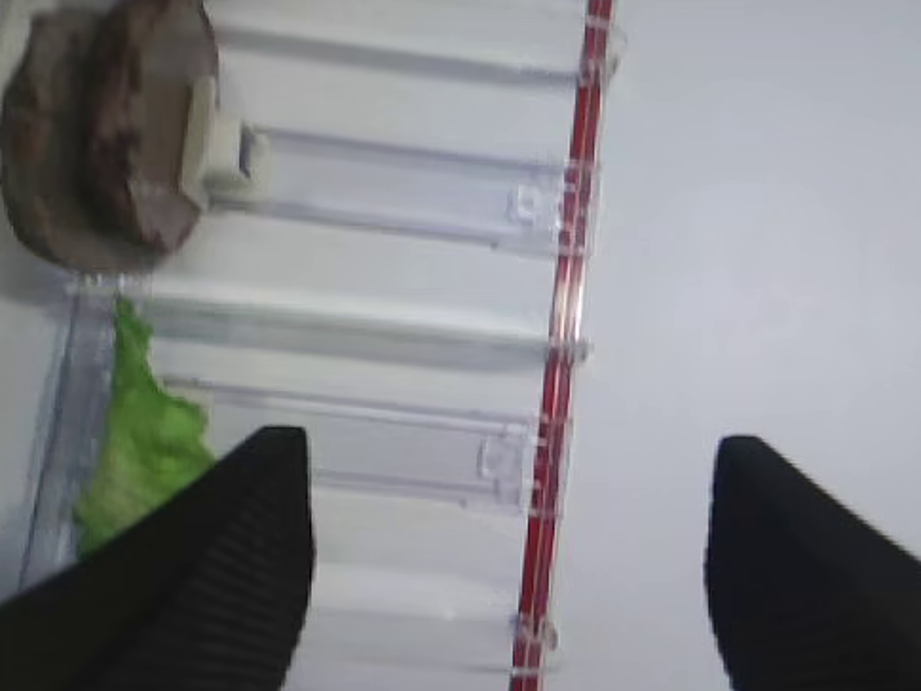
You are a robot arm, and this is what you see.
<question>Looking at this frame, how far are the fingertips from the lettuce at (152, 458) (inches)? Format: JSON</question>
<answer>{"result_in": 7.0}</answer>
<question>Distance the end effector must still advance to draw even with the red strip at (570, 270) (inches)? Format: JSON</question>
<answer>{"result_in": 9.4}</answer>
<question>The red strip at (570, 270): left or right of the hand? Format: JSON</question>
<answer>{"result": "right"}</answer>
